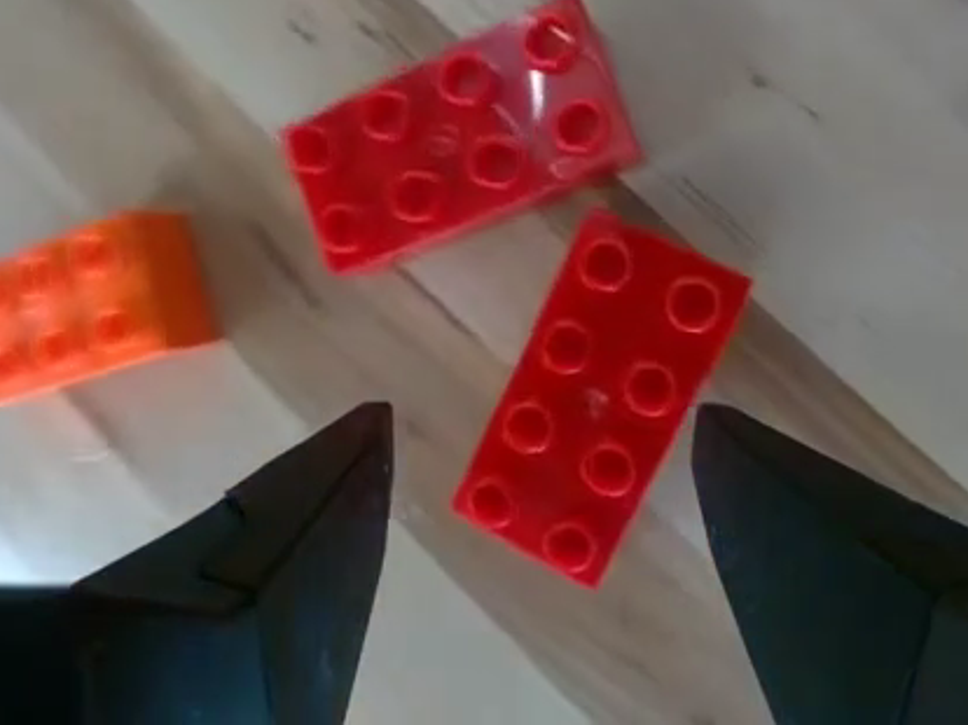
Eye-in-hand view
Not the length, the width: how wide is the red block at [473, 136]? Round it.
3 cm.
Give me the longest visible dimension of the red block at [473, 136]. Round it.
6 cm.
Of the red block at [473, 136] and the orange block at [90, 305], which lies nearer to the camera?
The red block.
